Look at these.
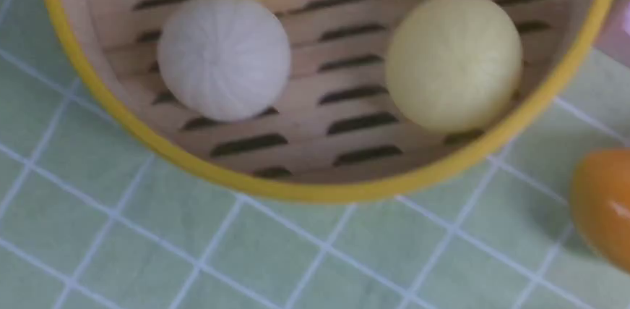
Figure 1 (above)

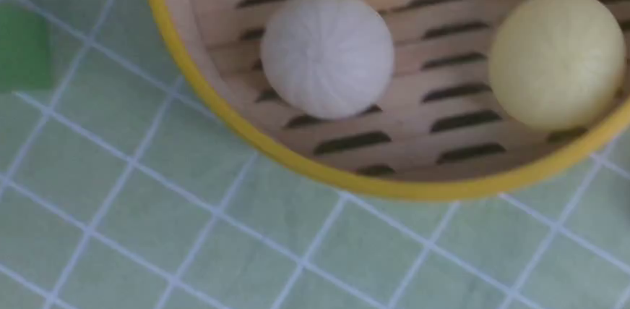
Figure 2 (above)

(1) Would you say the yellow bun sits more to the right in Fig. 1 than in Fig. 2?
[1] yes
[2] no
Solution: 2
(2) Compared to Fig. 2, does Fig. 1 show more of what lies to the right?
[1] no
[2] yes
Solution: 2
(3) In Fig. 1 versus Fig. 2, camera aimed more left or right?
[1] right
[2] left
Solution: 1
